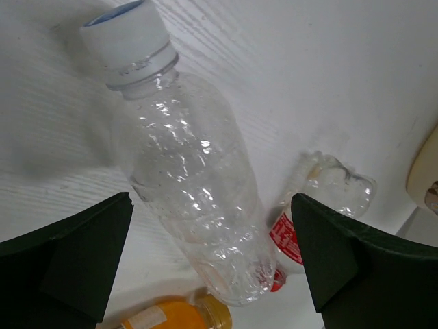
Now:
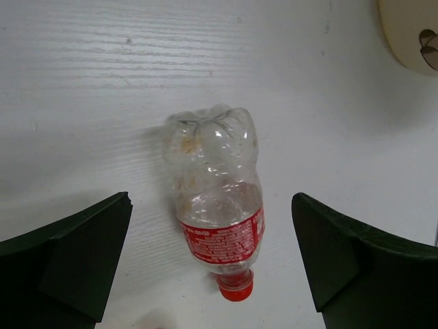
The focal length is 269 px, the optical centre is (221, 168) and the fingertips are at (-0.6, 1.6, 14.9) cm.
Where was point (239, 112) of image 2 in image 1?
[371, 181]
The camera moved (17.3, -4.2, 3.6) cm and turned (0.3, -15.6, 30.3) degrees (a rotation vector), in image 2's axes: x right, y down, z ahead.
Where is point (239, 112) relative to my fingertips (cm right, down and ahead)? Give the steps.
In image 1: (371, 181)
Lens distortion: small
With the camera's turn undone = (371, 181) rotated by (-0.3, 15.6, -30.3) degrees = (466, 69)
Disparity in x = 466 - 239 = 227 px
Pixels from centre = 466 - 221 = 245 px
Depth = (focal length * move right - pixels from centre * move ahead) / disparity = (269 * 17.3 - 245 * 3.6) / 227 = (4653.7 - 882) / 227 = 3771.7 / 227 = 16.6 cm
Right of the camera = (x - centre x) * depth / focal length = (239 - 221) * 16.6 / 269 = 1.1 cm
Down from the camera = (y - centre y) * depth / focal length = (112 - 168) * 16.6 / 269 = -3.5 cm
From the fingertips = (right, down, depth) - fingertips = (1.1, -3.5, 16.6) - (-0.6, 1.6, 14.9) = (1.7, -5.1, 1.7) cm
Between the fingers? no
